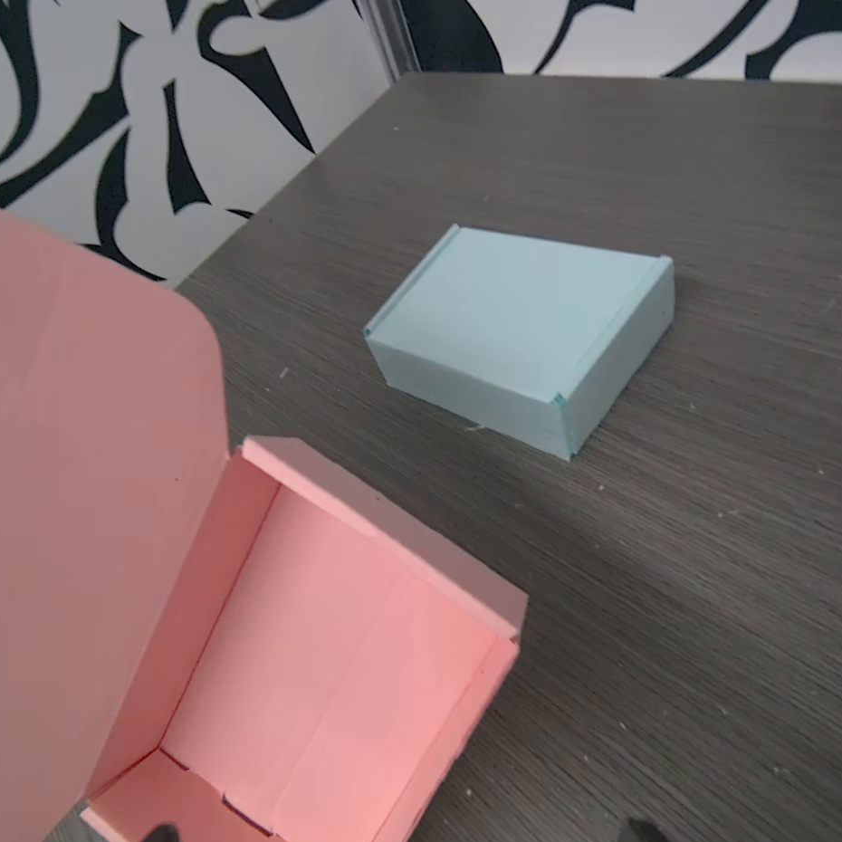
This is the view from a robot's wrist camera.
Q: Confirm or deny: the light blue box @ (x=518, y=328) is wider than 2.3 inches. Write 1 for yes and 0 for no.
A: 1
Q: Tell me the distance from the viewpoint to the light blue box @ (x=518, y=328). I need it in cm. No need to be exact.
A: 34 centimetres from the camera.
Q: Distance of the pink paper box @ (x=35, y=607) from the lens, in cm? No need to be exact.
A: Depth: 19 centimetres.
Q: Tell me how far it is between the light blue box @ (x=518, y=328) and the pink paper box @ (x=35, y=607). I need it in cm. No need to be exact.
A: Close to 26 centimetres.
